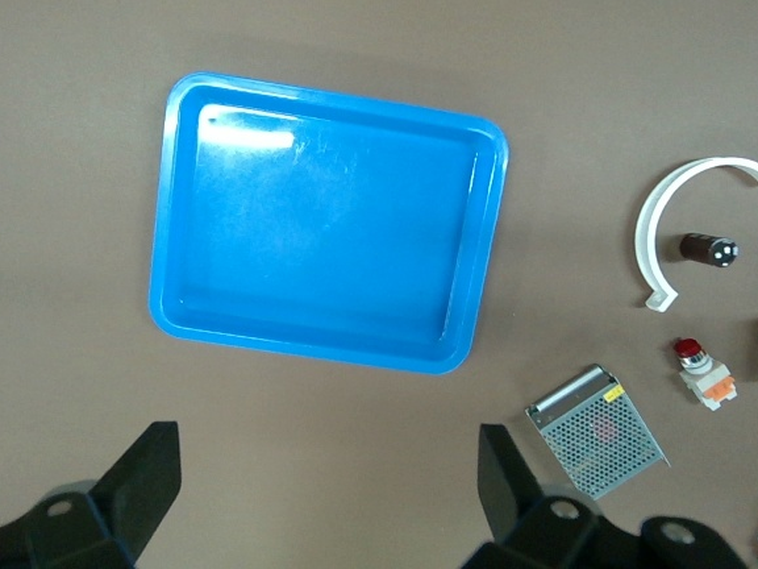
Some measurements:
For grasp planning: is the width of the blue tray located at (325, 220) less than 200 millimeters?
no

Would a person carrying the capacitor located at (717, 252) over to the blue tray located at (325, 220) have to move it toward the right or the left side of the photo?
left

